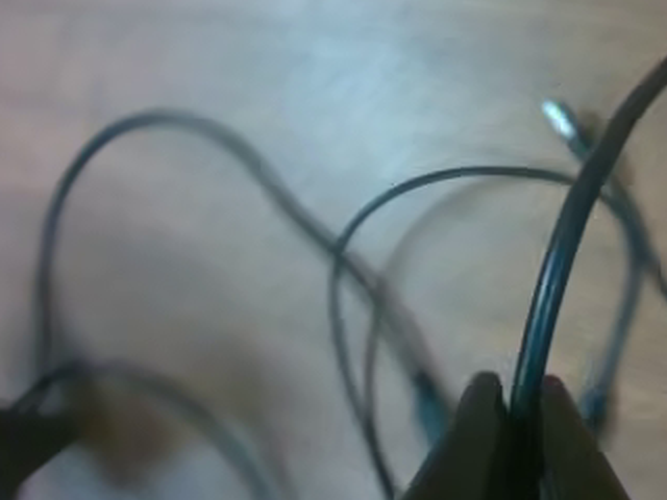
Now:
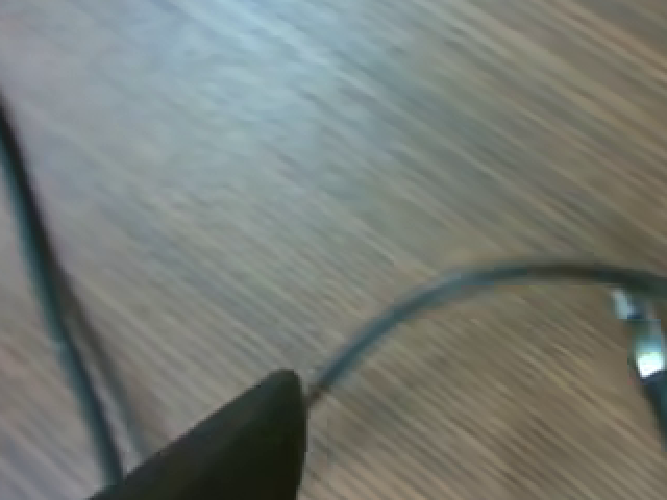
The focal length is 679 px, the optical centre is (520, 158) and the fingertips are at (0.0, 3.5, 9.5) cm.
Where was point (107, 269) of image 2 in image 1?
[322, 199]
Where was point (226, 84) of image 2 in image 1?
[345, 86]
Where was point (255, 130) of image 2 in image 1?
[368, 100]
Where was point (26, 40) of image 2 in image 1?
[243, 109]
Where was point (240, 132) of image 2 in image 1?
[361, 105]
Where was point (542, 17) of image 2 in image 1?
out of view
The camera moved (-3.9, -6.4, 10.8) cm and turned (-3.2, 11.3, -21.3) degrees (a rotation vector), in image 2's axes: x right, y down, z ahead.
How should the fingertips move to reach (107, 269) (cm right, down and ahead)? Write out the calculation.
Match in image 1: (322, 199)
Lens distortion: small
Without the rotation = (322, 199) rotated by (3.2, -11.3, 21.3) degrees = (174, 57)
Shift in y = 57 - 269 = -212 px
Pixels from centre = 57 - 158 = -101 px
Depth = (focal length * move down - pixels from centre * move ahead) / shift = (679 * (-6.4) - (-101) * 10.8) / (-212) = (-4345.6 - (-1090.8)) / (-212) = -3254.8 / (-212) = 15.4 cm
Right of the camera ~ -9.5 cm
Down from the camera ~ 2.6 cm
Offset = (right, down, depth) - fingertips = (-9.5, 2.6, 15.4) - (0.0, 3.5, 9.5) = (-9.5, -0.9, 5.9) cm
Would closing now pinch that exact spot? no
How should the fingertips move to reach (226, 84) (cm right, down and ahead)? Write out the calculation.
Match in image 1: (345, 86)
Lens distortion: small
Without the rotation = (345, 86) rotated by (3.2, -11.3, 21.3) degrees = (243, -48)
Shift in y = -48 - 84 = -132 px
Pixels from centre = -48 - 158 = -206 px
Depth = (focal length * move down - pixels from centre * move ahead) / shift = (679 * (-6.4) - (-206) * 10.8) / (-132) = (-4345.6 - (-2224.8)) / (-132) = -2120.8 / (-132) = 16.1 cm
Right of the camera = (x - centre x) * depth / focal length = (226 - 520) * 16.1 / 679 = -7.0 cm
Down from the camera = (y - centre y) * depth / focal length = (84 - 158) * 16.1 / 679 = -1.8 cm
Offset = (right, down, depth) - fingertips = (-7.0, -1.8, 16.1) - (0.0, 3.5, 9.5) = (-7.0, -5.3, 6.6) cm
Would closing now pinch that exact spot? no
